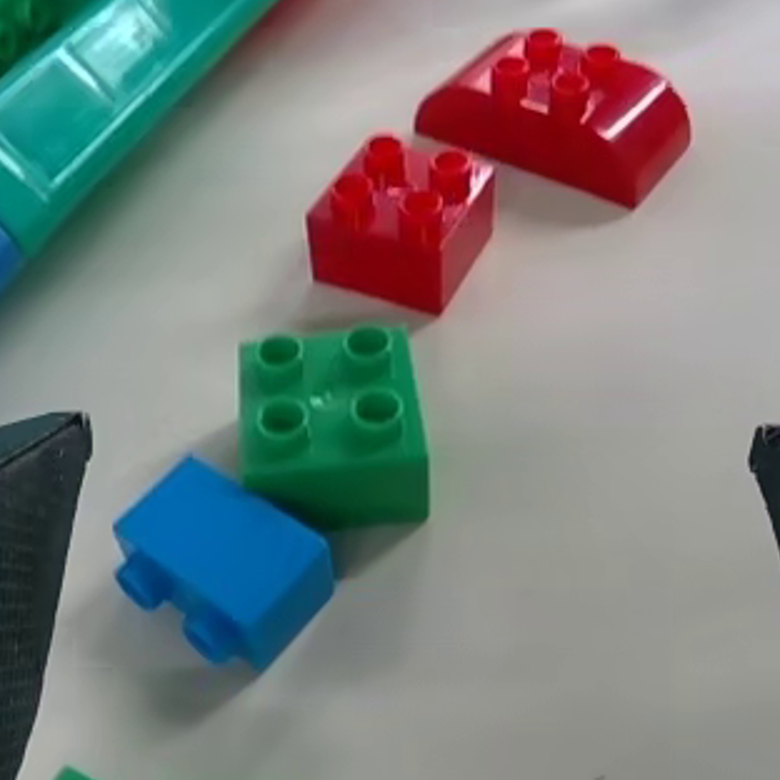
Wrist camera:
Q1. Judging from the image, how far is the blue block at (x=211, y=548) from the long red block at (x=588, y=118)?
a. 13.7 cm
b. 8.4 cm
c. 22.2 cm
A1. a

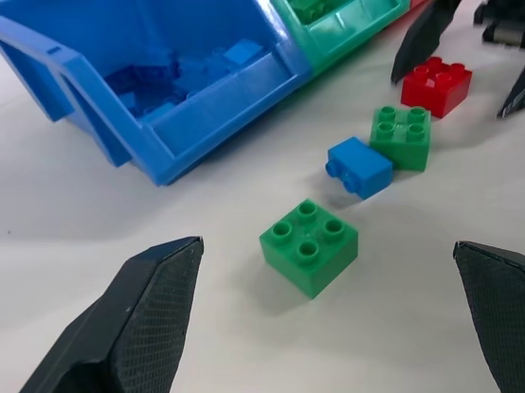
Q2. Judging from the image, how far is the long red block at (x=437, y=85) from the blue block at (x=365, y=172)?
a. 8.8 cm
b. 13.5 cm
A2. a

